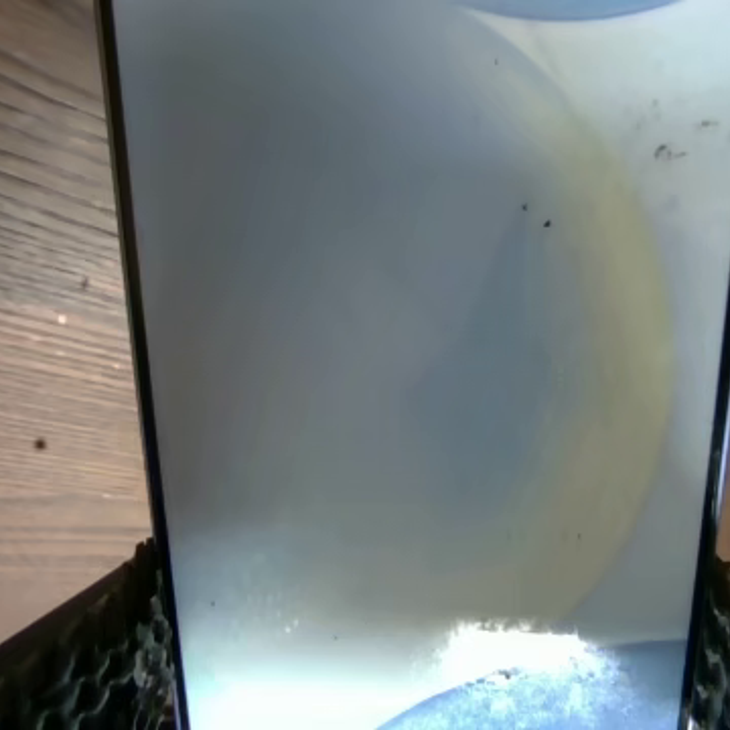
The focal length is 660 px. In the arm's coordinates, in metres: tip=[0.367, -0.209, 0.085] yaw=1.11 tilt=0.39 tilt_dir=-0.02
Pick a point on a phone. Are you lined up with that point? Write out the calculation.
Phone: pixel (434, 179)
Spot straight below the gripper: (437, 599)
Offset right in the picture ≈ 0.002 m
Offset up in the picture ≈ 0.056 m
Picture right, in the arm's axes = (cos(yaw), sin(yaw)) = (cos(1.11), sin(1.11)) = (0.445, 0.896)
Picture up, in the arm's axes = (-sin(yaw), cos(yaw)) = (-0.896, 0.445)
Move = offset right × picture right + offset up × picture up = 0.002 × (0.445, 0.896) + 0.056 × (-0.896, 0.445) = (-0.049, 0.027) m
Target = tip + move = (0.367, -0.209) + (-0.049, 0.027) = (0.318, -0.182) m
Distance to move = √((-0.049)² + 0.027²) = 0.056 m
Lined up (within 0.02 m)? 0.056 ≥ 0.02, so no
